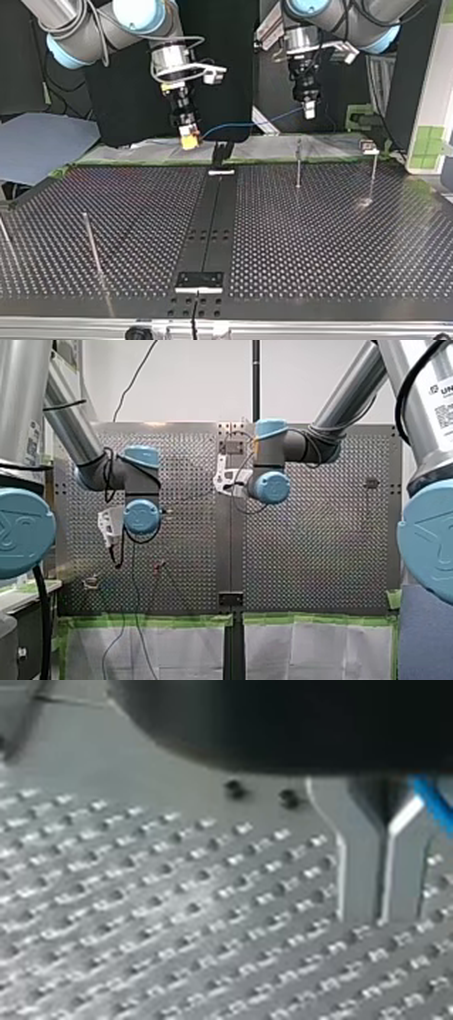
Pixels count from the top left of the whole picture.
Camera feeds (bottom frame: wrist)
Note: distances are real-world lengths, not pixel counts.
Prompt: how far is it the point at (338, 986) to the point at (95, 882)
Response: 136 mm

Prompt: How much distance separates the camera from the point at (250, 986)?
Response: 464 mm

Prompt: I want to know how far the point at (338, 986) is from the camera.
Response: 459 mm

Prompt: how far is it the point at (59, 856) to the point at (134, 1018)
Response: 103 mm

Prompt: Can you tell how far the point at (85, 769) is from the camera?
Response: 547 mm

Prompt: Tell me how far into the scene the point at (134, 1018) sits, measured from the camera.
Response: 461 mm

